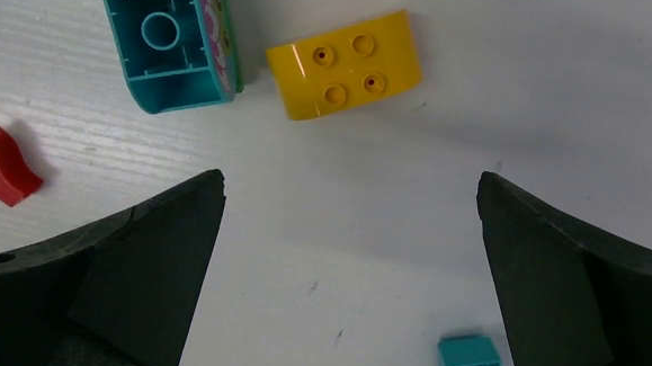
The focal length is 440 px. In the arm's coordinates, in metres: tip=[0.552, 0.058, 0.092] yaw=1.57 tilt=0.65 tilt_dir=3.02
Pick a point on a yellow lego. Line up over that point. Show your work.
Yellow lego: pixel (362, 63)
Going straight down, the gripper lands at: (341, 129)
Error right in the image ~ 0.007 m
Error up in the image ~ 0.035 m
Image right, in the arm's axes = (cos(yaw), sin(yaw)) = (cos(1.57), sin(1.57)) = (0.001, 1.000)
Image up, in the arm's axes = (-sin(yaw), cos(yaw)) = (-1.000, 0.001)
Move = error right * image right + error up * image up = 0.007 * (0.001, 1.000) + 0.035 * (-1.000, 0.001) = (-0.035, 0.007) m
Goal = tip + move = (0.552, 0.058) + (-0.035, 0.007) = (0.517, 0.065) m
Length of the move = sqrt((-0.035)**2 + 0.007**2) = 0.036 m
Lined up to begin with (within 0.02 m)? 0.036 >= 0.02, so no
